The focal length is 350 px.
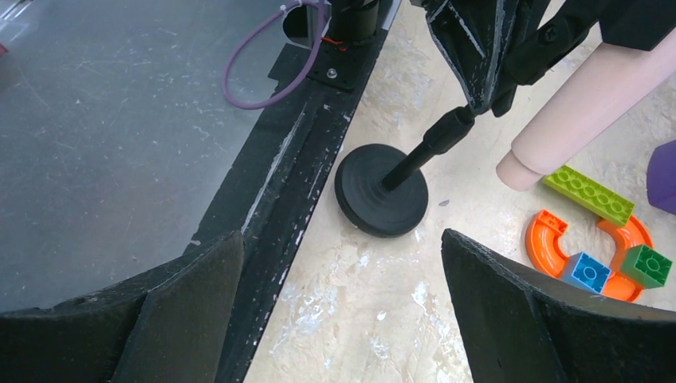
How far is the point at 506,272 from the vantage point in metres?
0.10

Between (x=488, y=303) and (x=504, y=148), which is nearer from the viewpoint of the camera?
(x=488, y=303)

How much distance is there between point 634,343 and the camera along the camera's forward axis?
0.171 ft

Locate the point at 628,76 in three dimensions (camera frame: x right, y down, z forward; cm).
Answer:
(13.3, -5.6, 16.0)

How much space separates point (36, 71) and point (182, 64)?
0.625 feet

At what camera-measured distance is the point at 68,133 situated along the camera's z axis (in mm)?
420

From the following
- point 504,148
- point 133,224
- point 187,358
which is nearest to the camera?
point 187,358

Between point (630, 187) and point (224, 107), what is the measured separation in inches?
20.61

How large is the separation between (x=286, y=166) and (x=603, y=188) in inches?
14.59

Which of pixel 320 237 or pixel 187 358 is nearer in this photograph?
pixel 187 358

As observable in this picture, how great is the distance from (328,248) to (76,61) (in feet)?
1.41

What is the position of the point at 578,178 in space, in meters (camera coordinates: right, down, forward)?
(0.277, -0.021, 0.407)

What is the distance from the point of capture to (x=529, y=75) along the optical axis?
212mm

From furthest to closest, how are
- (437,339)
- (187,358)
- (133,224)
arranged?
1. (133,224)
2. (437,339)
3. (187,358)

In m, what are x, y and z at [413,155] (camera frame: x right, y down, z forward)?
(0.063, -0.038, 0.317)

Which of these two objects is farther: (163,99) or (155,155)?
(163,99)

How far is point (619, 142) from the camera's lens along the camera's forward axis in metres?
0.45

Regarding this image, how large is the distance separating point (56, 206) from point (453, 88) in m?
0.51

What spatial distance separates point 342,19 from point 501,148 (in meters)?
0.26

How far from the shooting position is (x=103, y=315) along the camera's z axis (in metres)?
0.07

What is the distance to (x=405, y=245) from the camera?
39.0cm

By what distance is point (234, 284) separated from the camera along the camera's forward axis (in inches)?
5.47

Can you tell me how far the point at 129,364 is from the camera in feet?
0.24
